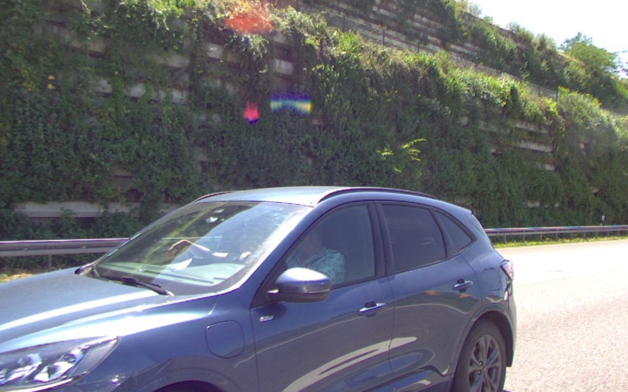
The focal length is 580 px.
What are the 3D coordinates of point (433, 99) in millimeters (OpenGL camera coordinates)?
(5953, 4687, -30215)

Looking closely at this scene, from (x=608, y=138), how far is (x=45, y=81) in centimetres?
4488

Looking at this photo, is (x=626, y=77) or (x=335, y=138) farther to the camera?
(x=626, y=77)

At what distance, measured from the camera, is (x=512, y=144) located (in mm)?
36156

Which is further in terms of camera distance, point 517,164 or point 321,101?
point 517,164

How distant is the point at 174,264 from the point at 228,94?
17138 millimetres

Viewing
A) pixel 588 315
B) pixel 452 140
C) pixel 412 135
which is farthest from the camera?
pixel 452 140

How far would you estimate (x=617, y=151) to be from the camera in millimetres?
48834

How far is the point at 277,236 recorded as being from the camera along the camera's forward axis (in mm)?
4027

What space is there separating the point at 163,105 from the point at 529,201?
25.4 meters

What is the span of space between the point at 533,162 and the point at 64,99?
30.2 meters

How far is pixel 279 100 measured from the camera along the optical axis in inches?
875

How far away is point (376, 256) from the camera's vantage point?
12.9ft

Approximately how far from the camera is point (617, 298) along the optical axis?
10.5 meters

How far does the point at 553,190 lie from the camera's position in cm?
3861

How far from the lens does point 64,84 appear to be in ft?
52.3

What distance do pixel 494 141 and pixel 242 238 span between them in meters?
30.9

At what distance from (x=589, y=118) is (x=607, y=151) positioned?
11.5ft

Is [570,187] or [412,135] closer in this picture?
[412,135]

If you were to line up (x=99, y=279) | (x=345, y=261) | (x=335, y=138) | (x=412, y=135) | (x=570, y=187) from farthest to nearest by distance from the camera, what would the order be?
1. (x=570, y=187)
2. (x=412, y=135)
3. (x=335, y=138)
4. (x=345, y=261)
5. (x=99, y=279)

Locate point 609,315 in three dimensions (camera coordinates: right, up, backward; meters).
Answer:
(4.14, -1.65, -8.67)

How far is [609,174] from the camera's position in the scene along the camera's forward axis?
46799 mm

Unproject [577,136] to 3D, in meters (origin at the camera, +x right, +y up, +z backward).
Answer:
(18.60, 4.09, -43.77)
